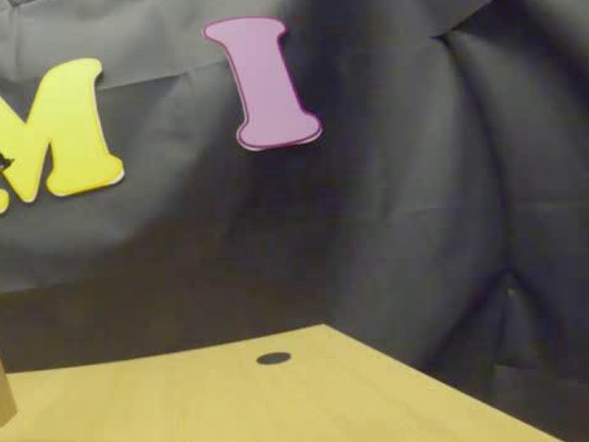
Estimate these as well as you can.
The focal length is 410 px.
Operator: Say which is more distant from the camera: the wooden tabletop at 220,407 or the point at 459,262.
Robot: point at 459,262
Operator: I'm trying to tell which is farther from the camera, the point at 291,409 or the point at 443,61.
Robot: point at 443,61
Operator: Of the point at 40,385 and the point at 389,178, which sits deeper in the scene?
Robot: point at 389,178
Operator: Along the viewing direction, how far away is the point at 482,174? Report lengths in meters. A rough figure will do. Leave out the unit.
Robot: 0.75
